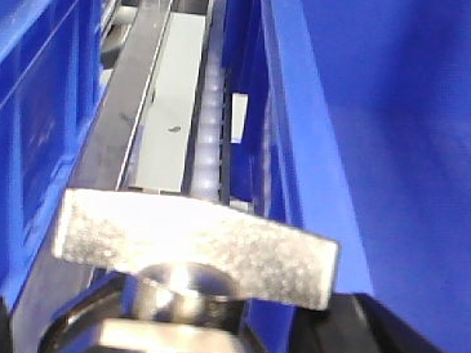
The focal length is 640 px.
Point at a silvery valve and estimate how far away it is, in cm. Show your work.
Position in the image: (196, 257)
Edge pixels: (53, 247), (334, 274)
Apparent size = √((334 - 53)² + (274 - 247)²) = 282 px
True size ≈ 4.6 cm
Depth = focal length · true size / apparent size = 640 · 4.6 / 282 = 10.4 cm
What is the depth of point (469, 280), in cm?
44.8
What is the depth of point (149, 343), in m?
0.10
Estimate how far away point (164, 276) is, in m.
0.10
